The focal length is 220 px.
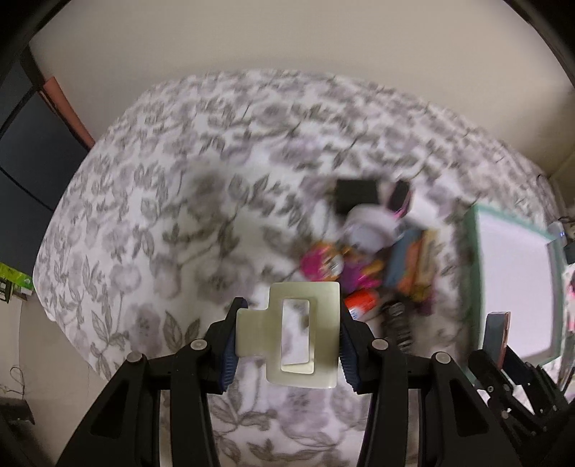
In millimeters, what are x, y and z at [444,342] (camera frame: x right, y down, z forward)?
(178, 108, 185)

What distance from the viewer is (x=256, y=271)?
0.232 meters

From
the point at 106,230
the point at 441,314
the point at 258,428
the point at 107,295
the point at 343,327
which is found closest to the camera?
the point at 343,327

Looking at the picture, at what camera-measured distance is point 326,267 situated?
196mm

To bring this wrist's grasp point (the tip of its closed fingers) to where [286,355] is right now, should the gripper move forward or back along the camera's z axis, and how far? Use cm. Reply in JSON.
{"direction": "forward", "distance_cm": 6.9}

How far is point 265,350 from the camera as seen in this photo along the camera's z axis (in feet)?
0.282

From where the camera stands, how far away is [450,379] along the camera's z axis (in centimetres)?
4.9

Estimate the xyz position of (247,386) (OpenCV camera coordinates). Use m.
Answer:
(-0.039, 0.141, 0.189)

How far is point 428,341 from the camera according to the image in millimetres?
189

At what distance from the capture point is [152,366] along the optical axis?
2.48 inches

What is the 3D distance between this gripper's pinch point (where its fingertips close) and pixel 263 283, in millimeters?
99

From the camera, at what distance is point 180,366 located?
6.1 cm

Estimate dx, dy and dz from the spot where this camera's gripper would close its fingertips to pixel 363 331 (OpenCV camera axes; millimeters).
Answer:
(32, 0, -47)

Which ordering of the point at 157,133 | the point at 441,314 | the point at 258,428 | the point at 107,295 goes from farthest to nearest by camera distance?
the point at 157,133 → the point at 107,295 → the point at 441,314 → the point at 258,428

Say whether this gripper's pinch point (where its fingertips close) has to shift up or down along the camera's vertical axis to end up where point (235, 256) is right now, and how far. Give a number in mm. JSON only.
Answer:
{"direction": "up", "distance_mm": 25}

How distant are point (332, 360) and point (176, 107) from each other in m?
0.538

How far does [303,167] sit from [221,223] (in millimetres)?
128

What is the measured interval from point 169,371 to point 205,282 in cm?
17.6

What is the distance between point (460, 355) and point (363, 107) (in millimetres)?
406

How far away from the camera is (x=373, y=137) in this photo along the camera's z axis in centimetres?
28.8

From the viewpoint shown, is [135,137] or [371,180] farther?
[135,137]

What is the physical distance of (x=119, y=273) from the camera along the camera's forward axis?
0.801ft

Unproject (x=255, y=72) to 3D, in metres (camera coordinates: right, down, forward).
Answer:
(-0.075, -0.417, 0.400)

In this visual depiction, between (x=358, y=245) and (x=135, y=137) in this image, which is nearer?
(x=358, y=245)

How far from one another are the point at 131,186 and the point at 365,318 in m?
0.399

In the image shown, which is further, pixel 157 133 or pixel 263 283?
pixel 157 133

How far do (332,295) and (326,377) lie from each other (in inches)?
1.43
